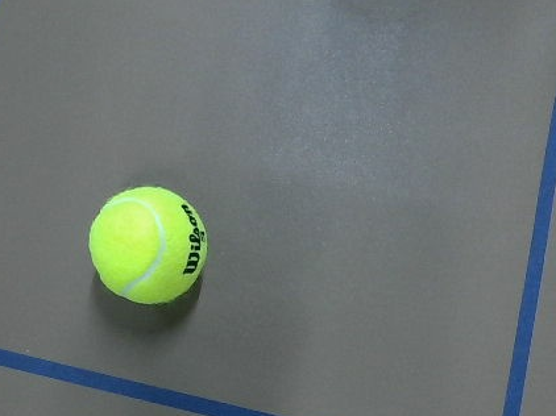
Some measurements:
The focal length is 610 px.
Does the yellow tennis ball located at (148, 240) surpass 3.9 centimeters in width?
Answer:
Yes.
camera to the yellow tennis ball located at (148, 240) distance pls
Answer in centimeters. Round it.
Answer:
About 33 centimeters.
